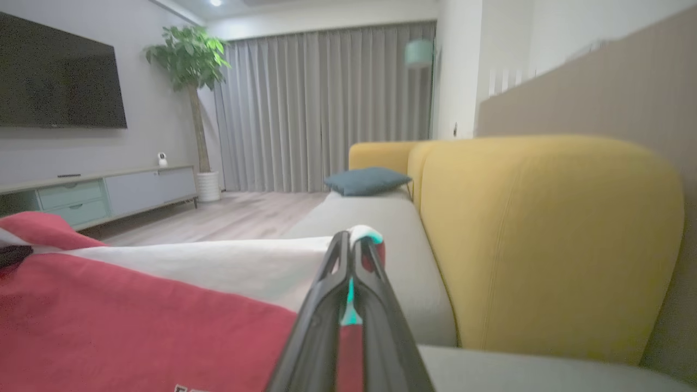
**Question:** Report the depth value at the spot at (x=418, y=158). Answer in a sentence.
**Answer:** It's about 1.72 m away.

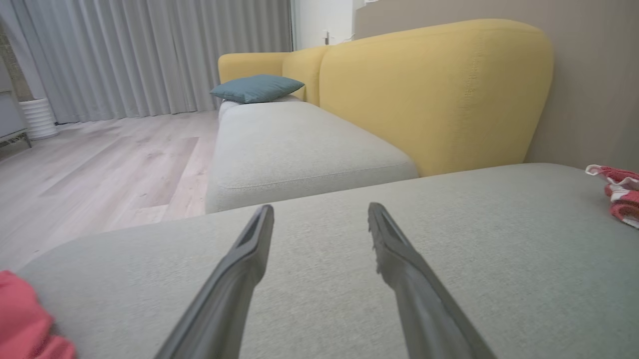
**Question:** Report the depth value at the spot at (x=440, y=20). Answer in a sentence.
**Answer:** It's about 0.94 m away.

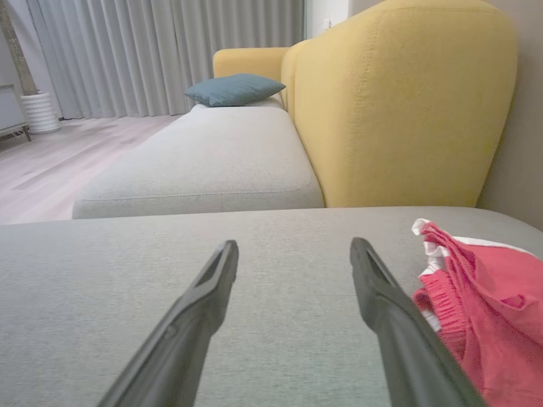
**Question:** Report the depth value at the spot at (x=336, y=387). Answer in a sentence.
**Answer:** It's about 0.18 m away.

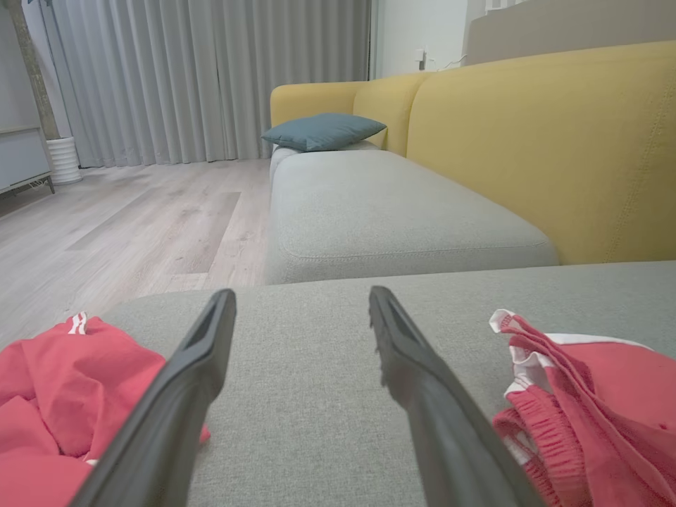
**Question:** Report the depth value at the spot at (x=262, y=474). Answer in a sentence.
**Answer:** It's about 0.21 m away.

